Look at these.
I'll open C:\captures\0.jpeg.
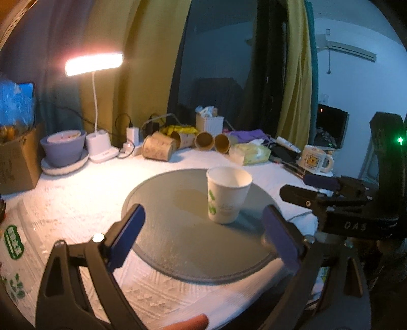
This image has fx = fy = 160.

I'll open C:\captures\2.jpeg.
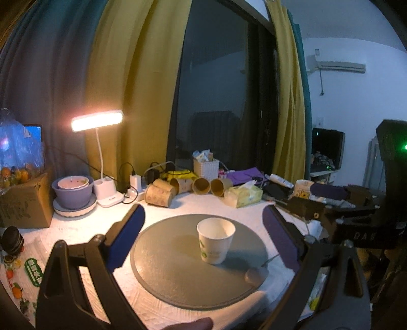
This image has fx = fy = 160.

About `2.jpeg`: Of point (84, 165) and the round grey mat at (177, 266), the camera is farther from point (84, 165).
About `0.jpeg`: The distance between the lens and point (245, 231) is 0.237 m.
